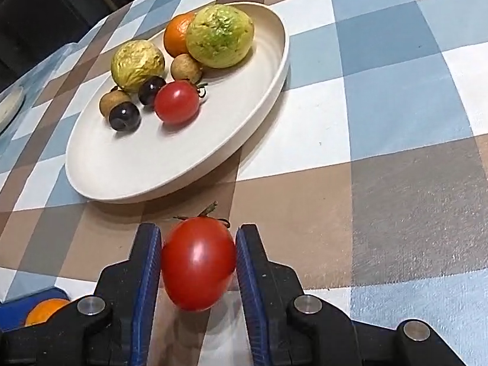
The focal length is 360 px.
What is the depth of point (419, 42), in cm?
18.9
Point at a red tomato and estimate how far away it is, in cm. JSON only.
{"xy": [197, 258], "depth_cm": 11.8}
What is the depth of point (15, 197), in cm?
36.3
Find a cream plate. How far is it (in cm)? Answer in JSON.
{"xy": [112, 167], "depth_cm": 27.7}
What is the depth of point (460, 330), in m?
0.09
